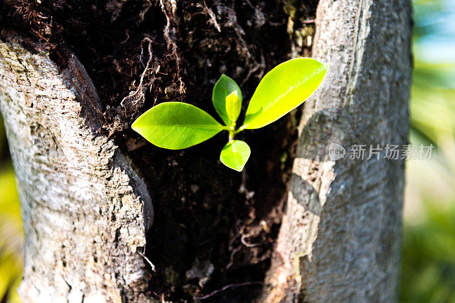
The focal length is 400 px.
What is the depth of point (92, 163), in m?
0.175
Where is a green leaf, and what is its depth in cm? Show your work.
Position in the image: (176, 126)
Endpoints: (132, 125), (222, 126)
Size in the image = √((222 − 132)² + (126 − 125)²) = 90 px
True size ≈ 4.0 cm
Distance from the camera = focal length × true size / size in the image = 400 × 4.0 / 90 = 17.8 cm
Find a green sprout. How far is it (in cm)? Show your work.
Position in the image: (228, 109)
Endpoints: (147, 139), (326, 71)
Size in the image = √((326 − 147)² + (139 − 71)²) = 191 px
True size ≈ 8.7 cm
Distance from the camera = focal length × true size / size in the image = 400 × 8.7 / 191 = 18.2 cm
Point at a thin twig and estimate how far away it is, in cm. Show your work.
Position in the image: (226, 288)
Endpoints: (193, 298), (261, 281)
Size in the image = √((261 − 193)² + (298 − 281)²) = 70 px
True size ≈ 3.6 cm
Distance from the camera = focal length × true size / size in the image = 400 × 3.6 / 70 = 20.6 cm
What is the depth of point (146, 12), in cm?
19.1
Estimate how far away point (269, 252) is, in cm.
21.9
